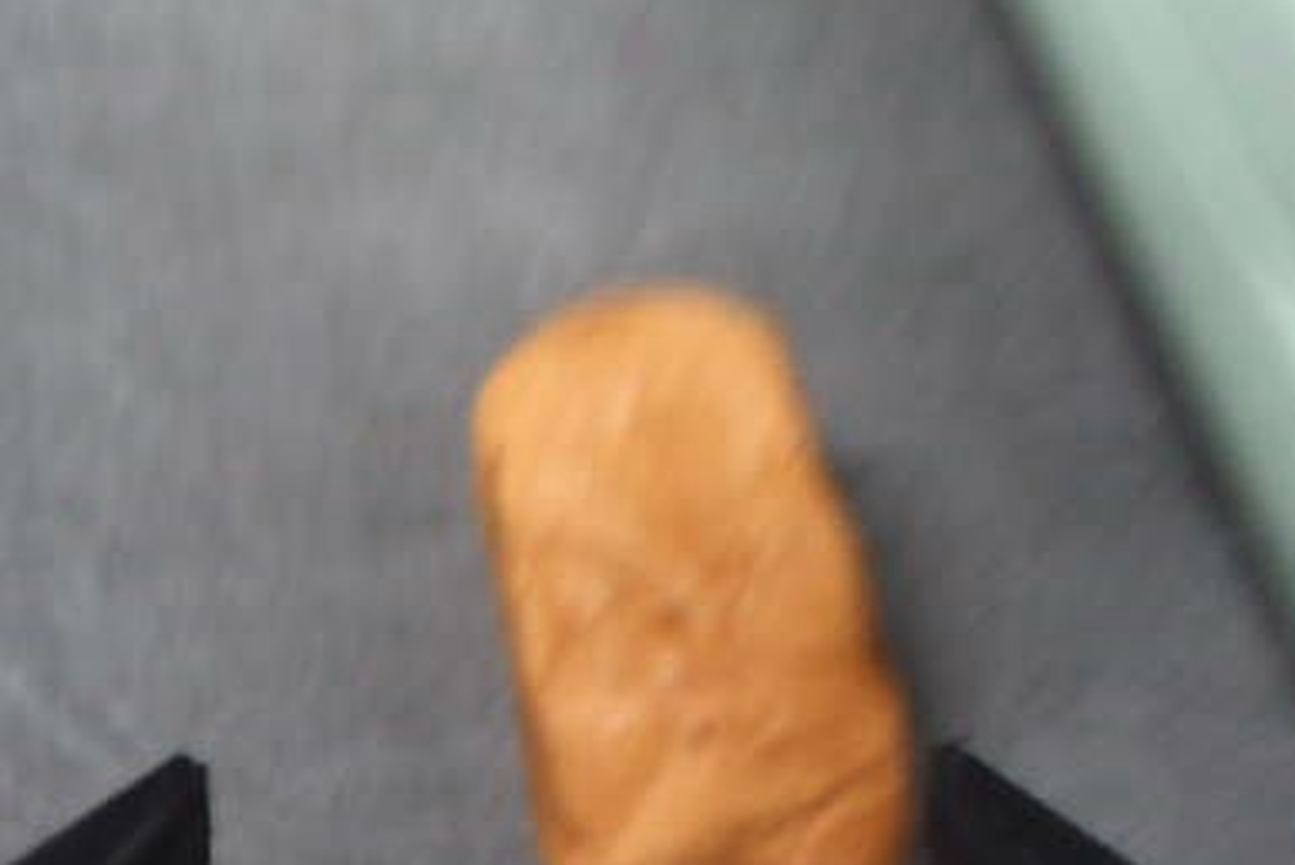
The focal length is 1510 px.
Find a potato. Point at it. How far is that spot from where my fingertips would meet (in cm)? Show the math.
Where the fingertips would meet: at (577, 803), depth ≈ 12.3 cm
Potato: at (691, 620), depth ≈ 18.3 cm
Ahead = object depth − fingertip depth = 18.3 − 12.3 = 6.0 cm
Right of the fingertips ≈ 1.4 cm
Down from the fingertips ≈ -0.8 cm
Distance = √(ahead² + right² + down²) = √(6.0² + 1.4² + (-0.8)²) = 6.2 cm
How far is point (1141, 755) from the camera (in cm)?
22.7
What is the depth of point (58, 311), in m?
0.251
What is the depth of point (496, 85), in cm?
27.8
